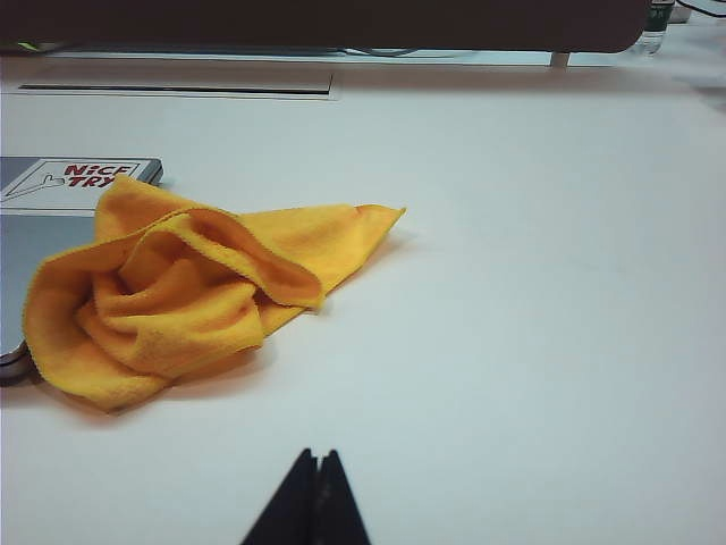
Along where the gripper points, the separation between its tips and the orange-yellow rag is 6.8 inches.
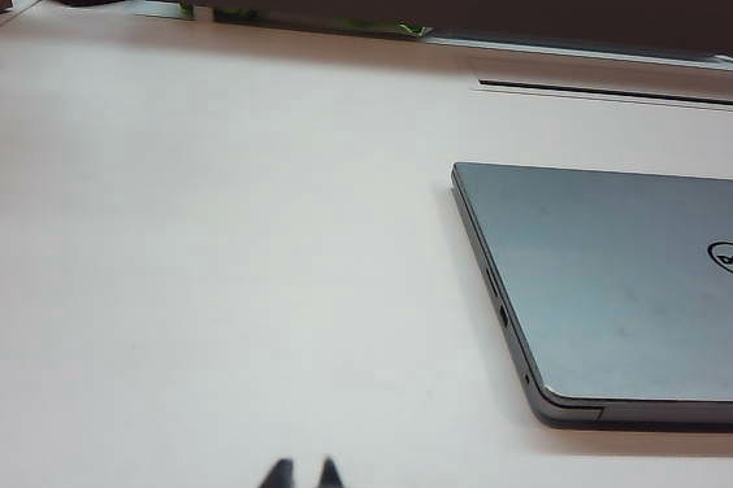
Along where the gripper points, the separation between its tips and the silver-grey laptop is 8.9 inches.
